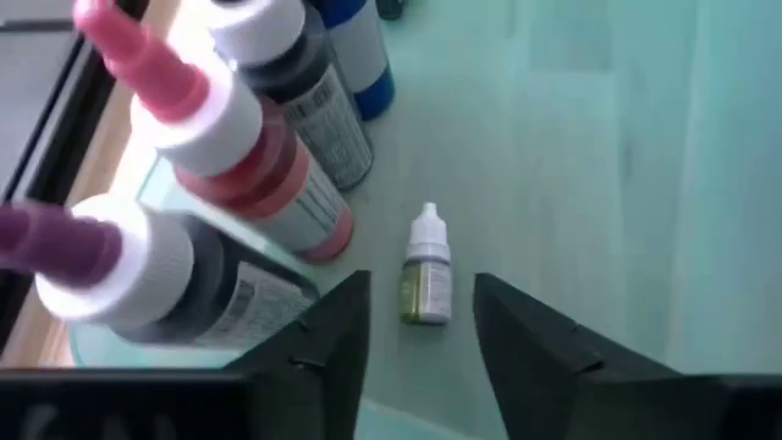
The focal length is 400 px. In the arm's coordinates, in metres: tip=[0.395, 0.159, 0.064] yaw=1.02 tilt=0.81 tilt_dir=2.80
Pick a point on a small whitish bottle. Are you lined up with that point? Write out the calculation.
Small whitish bottle: at (427, 271)
Spot straight below the gripper: (447, 325)
Gap right in the image ≈ -0.006 m
Gap up in the image ≈ 0.019 m
Image right, in the arm's axes = (cos(yaw), sin(yaw)) = (cos(1.02), sin(1.02)) = (0.523, 0.852)
Image up, in the arm's axes = (-sin(yaw), cos(yaw)) = (-0.852, 0.523)
Move = gap right * image right + gap up * image up = -0.006 * (0.523, 0.852) + 0.019 * (-0.852, 0.523) = (-0.019, 0.005) m
New position = tip + move = (0.395, 0.159) + (-0.019, 0.005) = (0.376, 0.164) m
Length of the move = sqrt((-0.019)^2 + 0.005^2) = 0.01965 m
Lined up (within 0.02 m)? 0.01965 < 0.02, so yes
